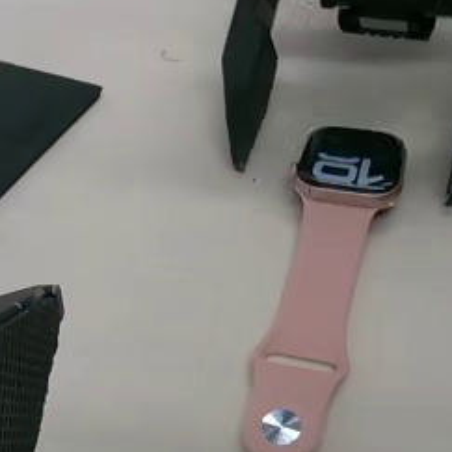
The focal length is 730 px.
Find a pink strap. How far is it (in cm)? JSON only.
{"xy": [309, 330], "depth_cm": 22.1}
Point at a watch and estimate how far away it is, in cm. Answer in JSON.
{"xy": [350, 172], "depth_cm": 25.6}
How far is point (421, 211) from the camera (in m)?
0.251
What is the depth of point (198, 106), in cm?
31.2
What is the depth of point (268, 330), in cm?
22.3
